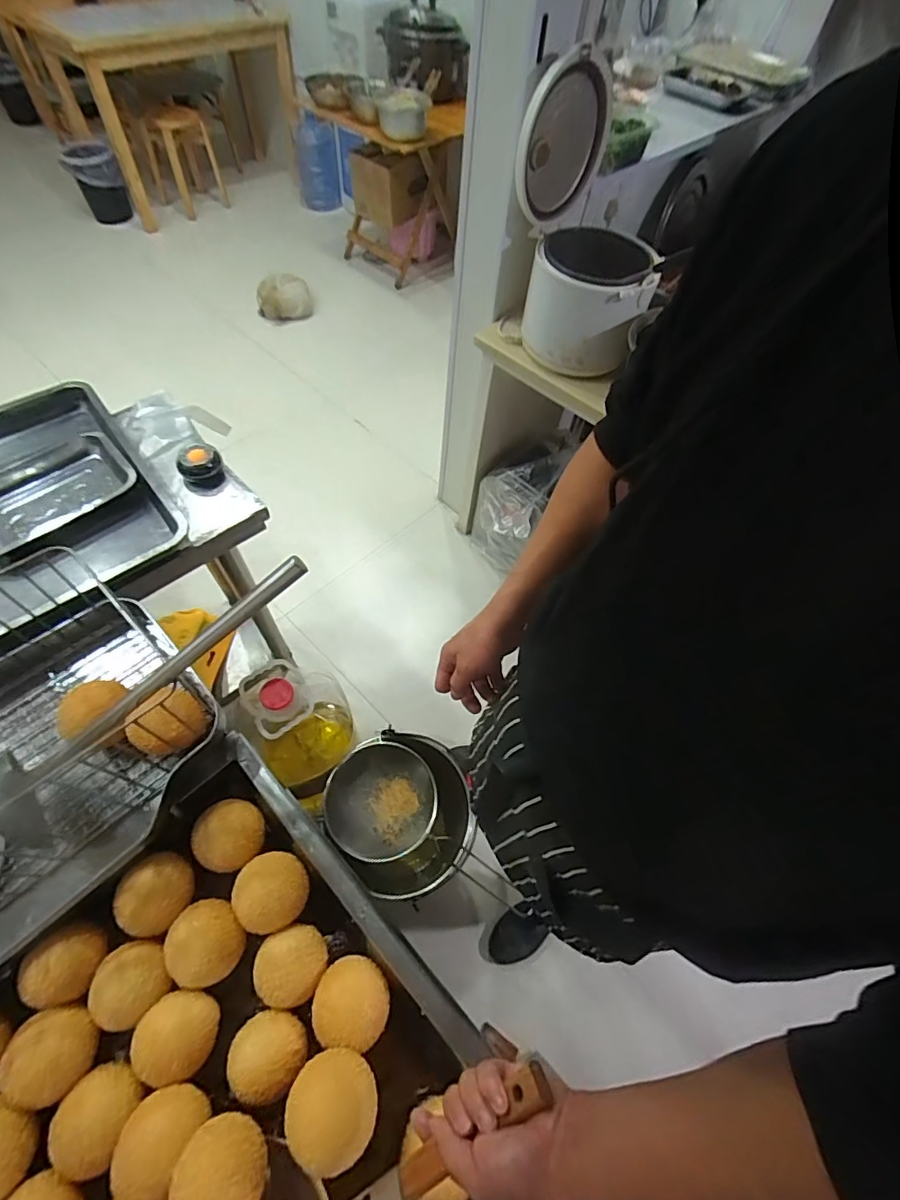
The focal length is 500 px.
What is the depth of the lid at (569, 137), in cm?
97.3
